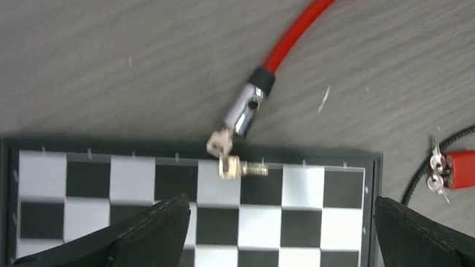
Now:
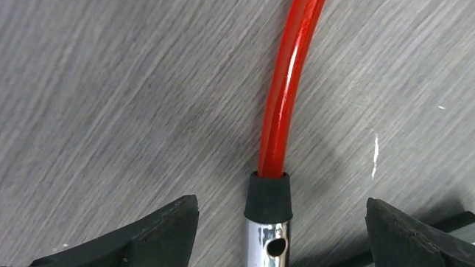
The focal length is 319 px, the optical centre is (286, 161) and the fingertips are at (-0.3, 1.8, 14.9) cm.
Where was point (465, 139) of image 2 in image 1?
[375, 114]
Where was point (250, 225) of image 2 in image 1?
[247, 85]
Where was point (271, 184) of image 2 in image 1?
[267, 72]
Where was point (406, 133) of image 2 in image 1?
[344, 94]
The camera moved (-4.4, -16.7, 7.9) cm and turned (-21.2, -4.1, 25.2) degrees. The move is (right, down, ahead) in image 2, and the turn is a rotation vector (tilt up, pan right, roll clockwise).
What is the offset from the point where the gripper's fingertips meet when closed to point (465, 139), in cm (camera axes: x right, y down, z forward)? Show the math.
Same point in image 1: (375, 114)
Lens distortion: small
With the camera's turn undone = (375, 114) rotated by (21.2, 4.1, -25.2) degrees = (353, -67)
Disparity in y = -67 − 139 = -206 px
Pixels from centre = -67 − 161 = -228 px
Depth = (focal length × move down − pixels from centre × move ahead) / disparity = (319 × (-16.7) − (-228) × 7.9) / (-206) = (-5327.3 − (-1801.2)) / (-206) = -3526.1 / (-206) = 17.1 cm
Right of the camera = (x − centre x) × depth / focal length = (465 − 286) × 17.1 / 319 = 9.6 cm
Down from the camera = (y − centre y) × depth / focal length = (139 − 161) × 17.1 / 319 = -1.2 cm
Offset = (right, down, depth) − fingertips = (9.6, -1.2, 17.1) − (-0.3, 1.8, 14.9) = (9.9, -3.0, 2.2) cm
Is that point where the fingertips would close? no
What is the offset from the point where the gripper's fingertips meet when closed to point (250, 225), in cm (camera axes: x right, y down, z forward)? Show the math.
Same point in image 1: (247, 85)
Lens distortion: small
With the camera's turn undone = (247, 85) rotated by (21.2, 4.1, -25.2) degrees = (204, -28)
Disparity in y = -28 − 225 = -253 px
Pixels from centre = -28 − 161 = -189 px
Depth = (focal length × move down − pixels from centre × move ahead) / disparity = (319 × (-16.7) − (-189) × 7.9) / (-253) = (-5327.3 − (-1493.1)) / (-253) = -3834.2 / (-253) = 15.2 cm
Right of the camera = (x − centre x) × depth / focal length = (250 − 286) × 15.2 / 319 = -1.7 cm
Down from the camera = (y − centre y) × depth / focal length = (225 − 161) × 15.2 / 319 = 3.0 cm
Offset = (right, down, depth) − fingertips = (-1.7, 3.0, 15.2) − (-0.3, 1.8, 14.9) = (-1.4, 1.2, 0.3) cm
Is that point where the fingertips would close? yes
